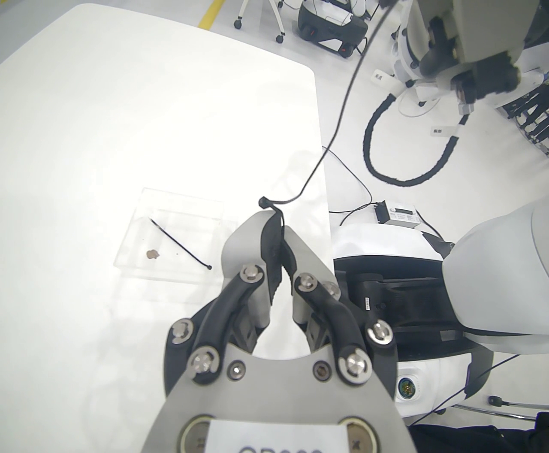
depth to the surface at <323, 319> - 8 cm
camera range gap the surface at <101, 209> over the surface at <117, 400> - 7 cm
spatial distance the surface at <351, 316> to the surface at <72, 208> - 32 cm
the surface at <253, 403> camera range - 5 cm
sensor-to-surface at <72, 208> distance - 23 cm
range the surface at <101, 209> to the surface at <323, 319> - 29 cm
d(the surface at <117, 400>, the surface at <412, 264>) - 79 cm
